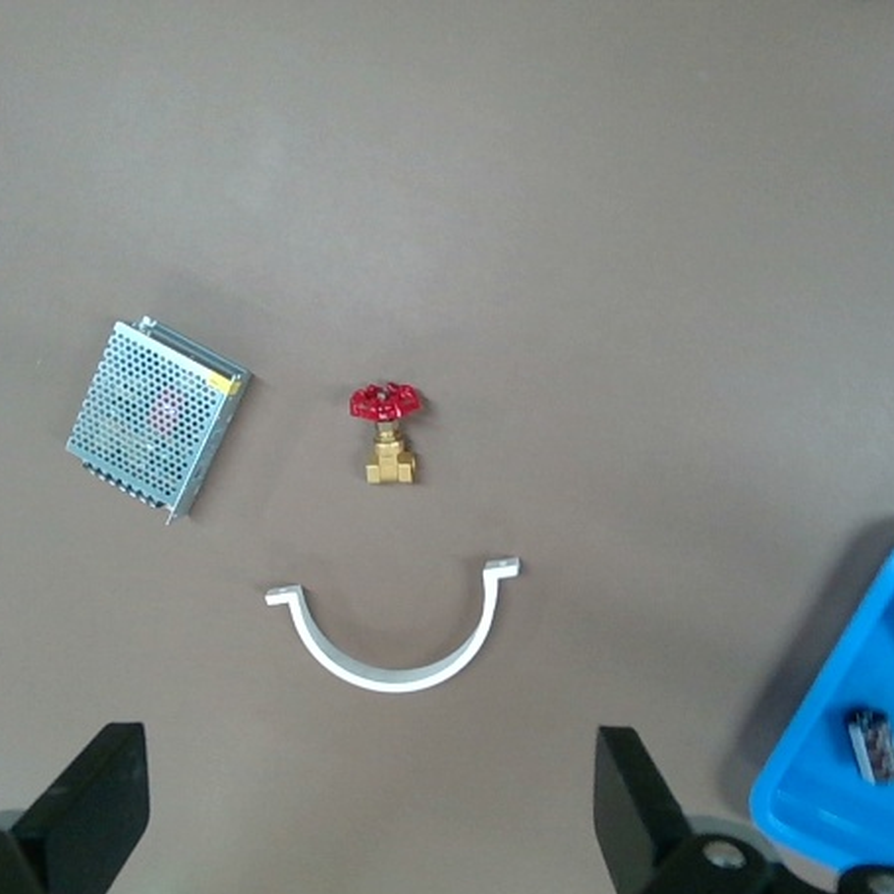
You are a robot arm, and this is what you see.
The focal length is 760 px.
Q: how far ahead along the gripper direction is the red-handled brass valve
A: 0.388m
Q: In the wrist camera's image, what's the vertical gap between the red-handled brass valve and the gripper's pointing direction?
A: Up 0.083m
